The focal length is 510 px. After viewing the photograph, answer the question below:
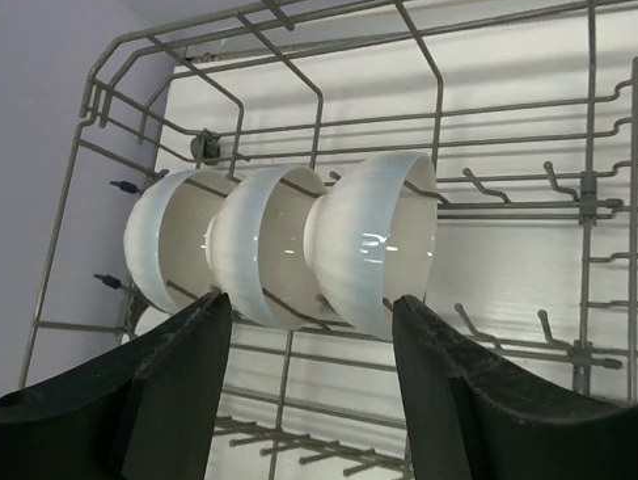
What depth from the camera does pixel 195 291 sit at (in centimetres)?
39.5

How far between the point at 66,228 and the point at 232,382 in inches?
9.35

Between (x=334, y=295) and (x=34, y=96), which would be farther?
(x=34, y=96)

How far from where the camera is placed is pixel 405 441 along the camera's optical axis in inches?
14.38

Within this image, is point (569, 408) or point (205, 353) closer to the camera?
point (569, 408)

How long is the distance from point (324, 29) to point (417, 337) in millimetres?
449

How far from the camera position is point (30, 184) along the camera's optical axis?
1.604ft

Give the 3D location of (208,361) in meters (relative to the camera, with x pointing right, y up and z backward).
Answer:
(-0.029, -0.032, -0.135)

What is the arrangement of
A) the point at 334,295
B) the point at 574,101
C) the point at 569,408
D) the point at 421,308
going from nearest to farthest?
the point at 569,408 → the point at 421,308 → the point at 334,295 → the point at 574,101

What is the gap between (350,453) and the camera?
38.7cm

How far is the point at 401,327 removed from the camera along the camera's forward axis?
0.13 meters

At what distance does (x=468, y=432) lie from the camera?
0.07 meters

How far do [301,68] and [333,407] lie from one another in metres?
0.32

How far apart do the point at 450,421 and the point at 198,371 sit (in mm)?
66

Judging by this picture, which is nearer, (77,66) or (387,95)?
(387,95)

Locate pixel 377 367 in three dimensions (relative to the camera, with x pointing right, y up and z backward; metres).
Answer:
(0.045, -0.098, -0.391)

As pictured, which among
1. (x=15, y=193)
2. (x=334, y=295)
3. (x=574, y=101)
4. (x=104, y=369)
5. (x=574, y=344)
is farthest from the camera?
(x=15, y=193)

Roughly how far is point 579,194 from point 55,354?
503 mm

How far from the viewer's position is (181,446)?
10.9 centimetres

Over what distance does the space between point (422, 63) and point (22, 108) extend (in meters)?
0.37

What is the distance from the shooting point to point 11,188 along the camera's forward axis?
1.555 ft

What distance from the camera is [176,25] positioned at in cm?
37.9

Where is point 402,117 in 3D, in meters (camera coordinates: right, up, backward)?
(0.070, 0.101, -0.426)
